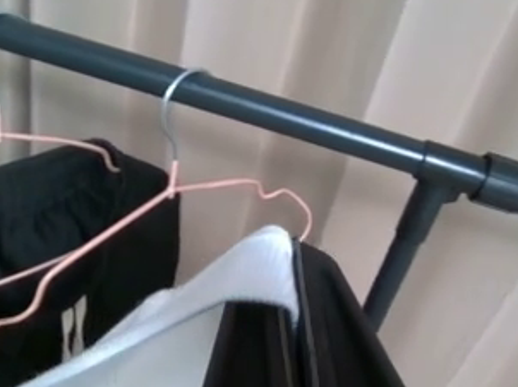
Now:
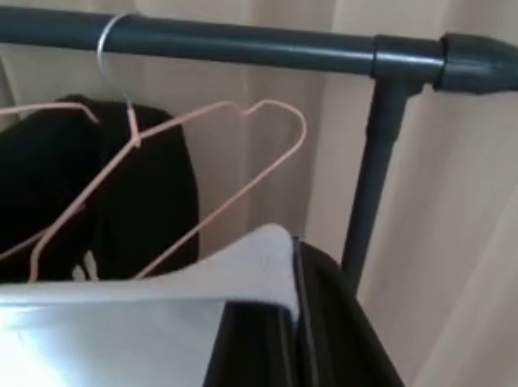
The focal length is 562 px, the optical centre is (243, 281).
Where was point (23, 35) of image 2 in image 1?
[93, 66]
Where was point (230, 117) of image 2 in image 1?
[236, 202]
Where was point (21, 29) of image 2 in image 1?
[93, 61]
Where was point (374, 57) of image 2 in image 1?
[423, 159]
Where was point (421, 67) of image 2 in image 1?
[464, 177]
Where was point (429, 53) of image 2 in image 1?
[473, 166]
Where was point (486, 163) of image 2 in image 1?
[465, 293]
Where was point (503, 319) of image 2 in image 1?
out of view
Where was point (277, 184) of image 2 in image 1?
hidden
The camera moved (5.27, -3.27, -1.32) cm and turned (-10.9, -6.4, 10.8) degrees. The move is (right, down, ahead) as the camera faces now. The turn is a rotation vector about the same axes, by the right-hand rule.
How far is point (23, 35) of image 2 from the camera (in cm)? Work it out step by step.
In image 1: (93, 66)
Lens distortion: small
Corrected for the turn = (93, 66) rotated by (10.9, 6.4, -10.8) degrees = (98, -29)
Disparity in x = 98 - 23 = 75 px
Pixels from centre = 98 - 243 = -145 px
Depth = (focal length × move right - pixels from centre × move ahead) / disparity = (562 × 5.27 - (-145) × (-1.32)) / 75 = (2961.74 - 191.4) / 75 = 2770.34 / 75 = 36.9 cm
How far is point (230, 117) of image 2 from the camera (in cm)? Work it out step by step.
In image 1: (236, 202)
Lens distortion: small
Corrected for the turn = (236, 202) rotated by (10.9, 6.4, -10.8) degrees = (274, 85)
Disparity in x = 274 - 230 = 44 px
Pixels from centre = 274 - 243 = 31 px
Depth = (focal length × move right - pixels from centre × move ahead) / disparity = (562 × 5.27 - 31 × (-1.32)) / 44 = (2961.74 - (-40.92)) / 44 = 3002.66 / 44 = 68.2 cm
